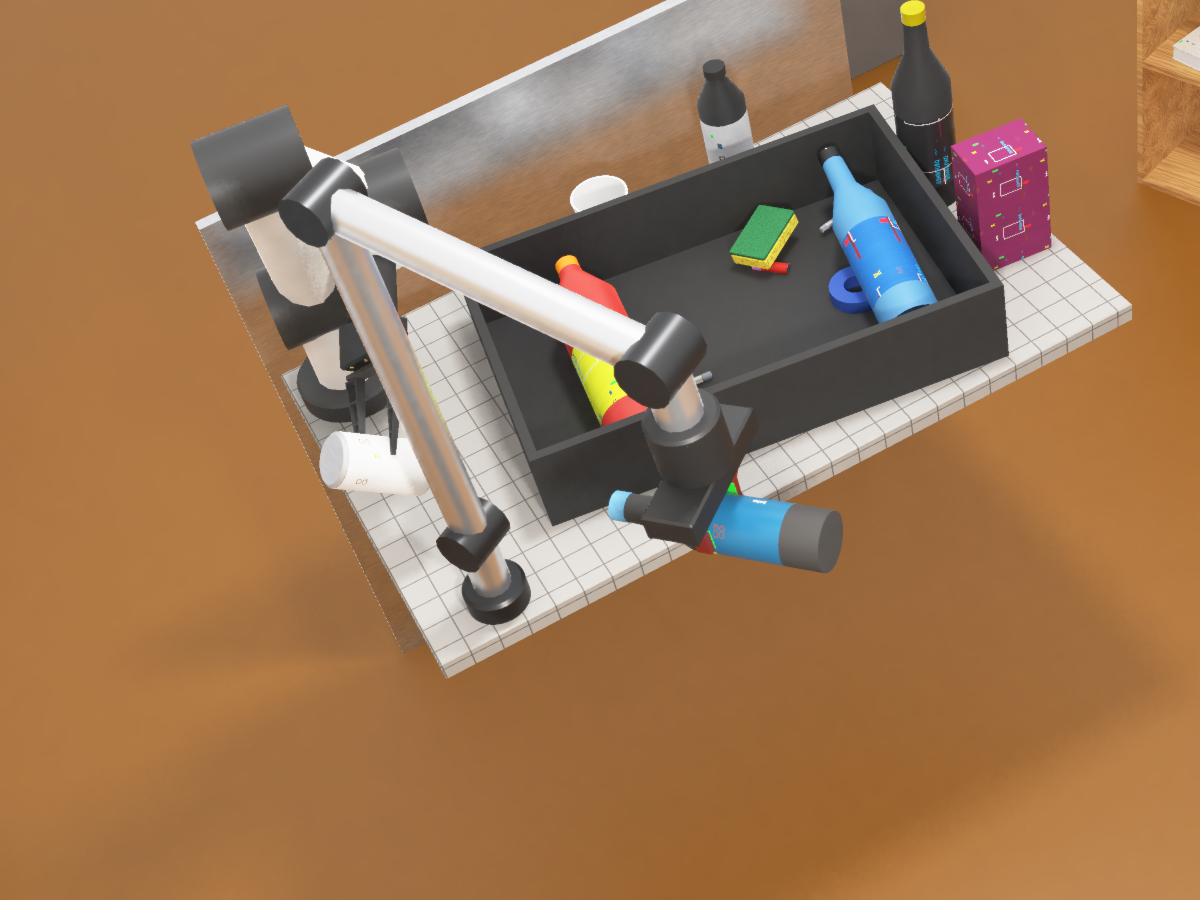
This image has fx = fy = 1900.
### The bottle at (x=874, y=244) and the box at (x=1003, y=193): distance, in cm? Digits only.
17

### How far is pixel (x=58, y=640) from where the picture was taken, in cm? Digits only.
342

### Determine the distance from the can at (x=370, y=465) to pixel (x=58, y=640). [cm] Digits only.
148

### Guess how far the bottle at (x=874, y=244) is from the lens. [cm] Digits only.
237

### Tell me the distance from the camera to the box at (x=1003, y=193). [cm] Digits only.
235

### Estimate the camera's range to pixel (x=862, y=306). [cm] Digits only.
242

